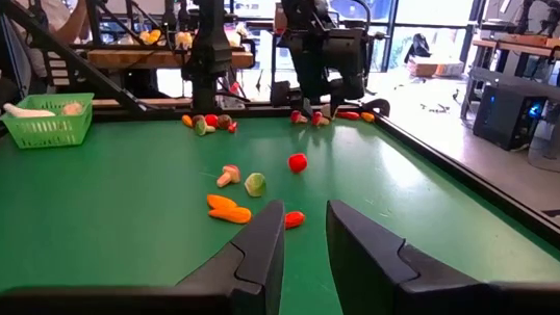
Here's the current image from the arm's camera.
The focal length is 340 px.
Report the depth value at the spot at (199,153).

0.57 m

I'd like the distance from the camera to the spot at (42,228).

0.38 m

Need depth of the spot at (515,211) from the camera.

0.41 m

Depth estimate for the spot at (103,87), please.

0.74 m

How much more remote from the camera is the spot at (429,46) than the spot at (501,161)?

1.53 m

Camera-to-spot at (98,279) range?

0.31 m

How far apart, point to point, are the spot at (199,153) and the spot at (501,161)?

2.55 m

